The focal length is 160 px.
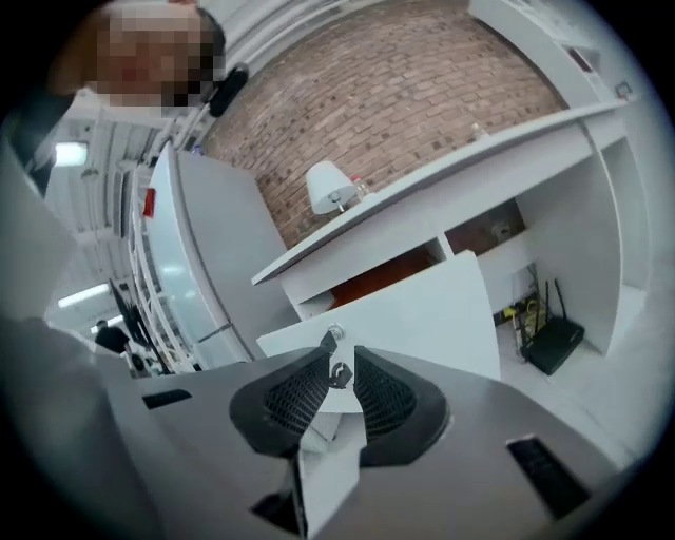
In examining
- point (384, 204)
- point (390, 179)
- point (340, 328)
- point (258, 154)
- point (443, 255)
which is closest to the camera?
point (340, 328)

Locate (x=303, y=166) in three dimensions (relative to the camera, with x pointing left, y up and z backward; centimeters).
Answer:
(20.3, 58.4, -80.1)

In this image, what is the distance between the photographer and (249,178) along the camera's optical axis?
81.6cm

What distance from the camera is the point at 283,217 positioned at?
0.915 meters

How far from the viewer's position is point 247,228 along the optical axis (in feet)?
2.190

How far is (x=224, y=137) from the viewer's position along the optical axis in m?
0.947

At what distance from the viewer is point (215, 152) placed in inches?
39.54

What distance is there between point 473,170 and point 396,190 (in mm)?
156

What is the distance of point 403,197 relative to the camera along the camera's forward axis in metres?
0.217

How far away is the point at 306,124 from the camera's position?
0.734m

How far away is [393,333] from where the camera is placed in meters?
0.147

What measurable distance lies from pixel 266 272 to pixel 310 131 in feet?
3.022

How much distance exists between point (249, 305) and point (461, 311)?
1.978ft

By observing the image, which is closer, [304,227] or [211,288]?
[211,288]

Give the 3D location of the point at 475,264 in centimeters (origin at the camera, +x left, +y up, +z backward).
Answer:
(-11.5, 0.4, -11.1)

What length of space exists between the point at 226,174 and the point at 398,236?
0.906m

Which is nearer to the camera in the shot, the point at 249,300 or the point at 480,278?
the point at 480,278

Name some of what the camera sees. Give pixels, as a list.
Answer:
- handle (336, 338)
